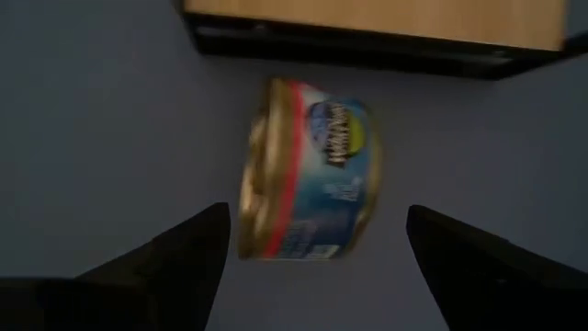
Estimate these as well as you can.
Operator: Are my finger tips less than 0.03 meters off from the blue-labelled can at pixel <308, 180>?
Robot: yes
